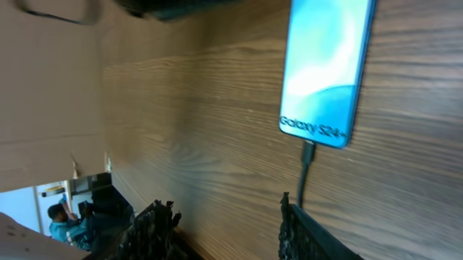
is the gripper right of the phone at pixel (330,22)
no
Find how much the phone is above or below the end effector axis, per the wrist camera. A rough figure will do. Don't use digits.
seven centimetres up
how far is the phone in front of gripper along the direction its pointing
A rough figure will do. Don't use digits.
fifteen centimetres
